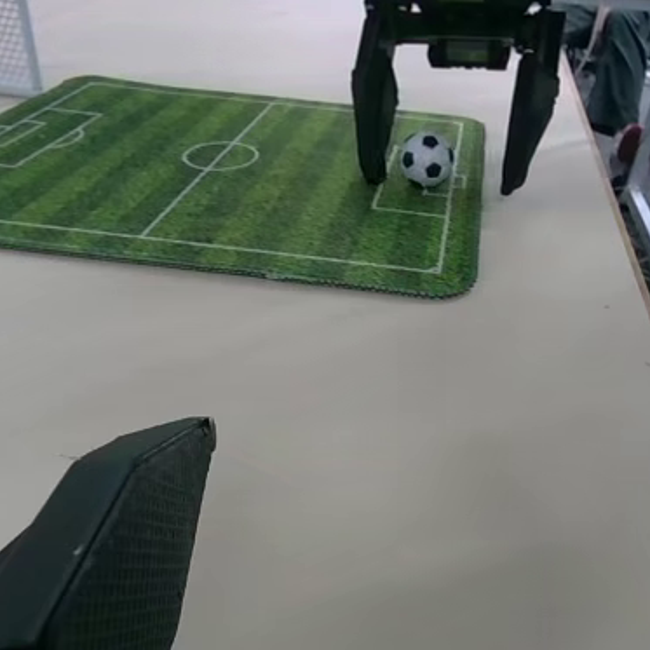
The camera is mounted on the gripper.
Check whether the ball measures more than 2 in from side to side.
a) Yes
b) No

b) No

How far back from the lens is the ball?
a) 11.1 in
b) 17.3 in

a) 11.1 in

